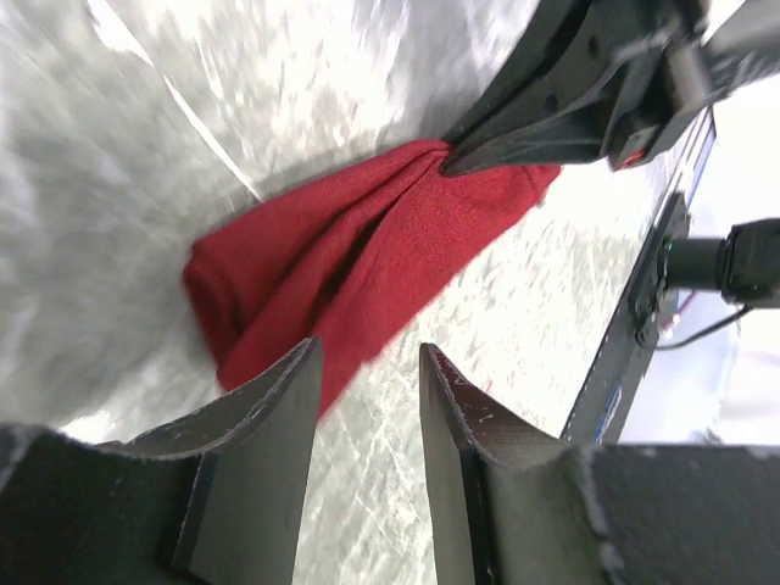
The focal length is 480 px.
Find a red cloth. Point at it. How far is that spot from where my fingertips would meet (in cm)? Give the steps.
Where the fingertips would meet: pixel (369, 352), depth ≈ 14.9 cm
Red cloth: pixel (336, 261), depth ≈ 21.9 cm
Forward = object depth − fingertip depth = 21.9 − 14.9 = 7.0 cm
Right of the fingertips ≈ -1.8 cm
Down from the fingertips ≈ -3.3 cm
Straight-line distance = √(forward² + right² + down²) = √(7.0² + (-1.8)² + (-3.3)²) = 7.9 cm
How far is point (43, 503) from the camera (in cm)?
3.6
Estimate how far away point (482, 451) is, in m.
0.07
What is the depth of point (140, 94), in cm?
17.0
